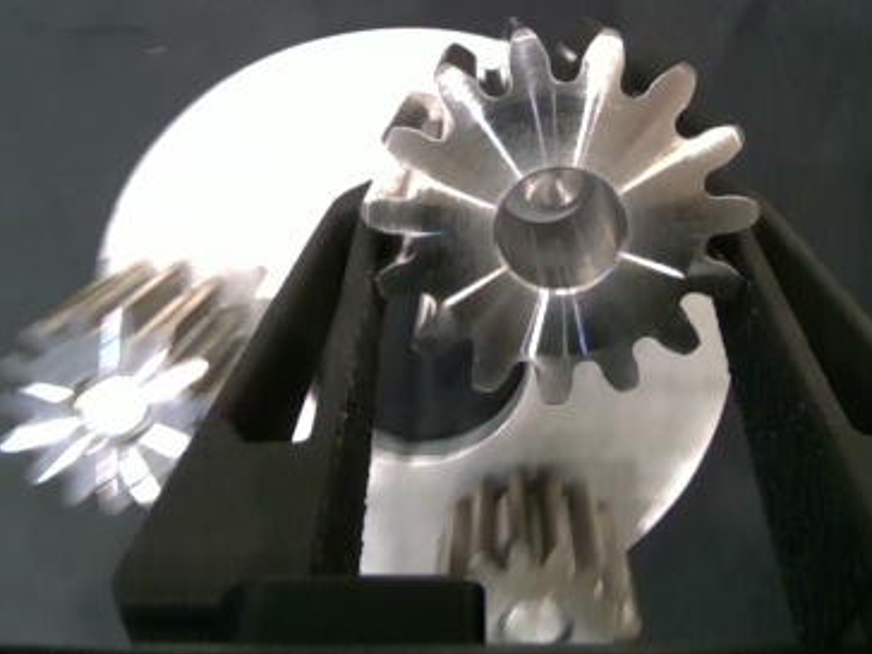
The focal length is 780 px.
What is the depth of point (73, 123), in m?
0.163
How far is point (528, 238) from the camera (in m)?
0.098
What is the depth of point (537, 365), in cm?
10.0
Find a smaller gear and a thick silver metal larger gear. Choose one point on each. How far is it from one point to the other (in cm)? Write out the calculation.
Smaller gear: pixel (533, 540), depth ≈ 15.2 cm
Thick silver metal larger gear: pixel (537, 276), depth ≈ 9.9 cm
Difference in the image plane ≈ 5.4 cm
Depth difference = 15.2 − 9.9 = 5.3 cm
Total distance = √(difference in the image plane² + depth difference²) = √(5.4² + 5.3²) = 7.6 cm
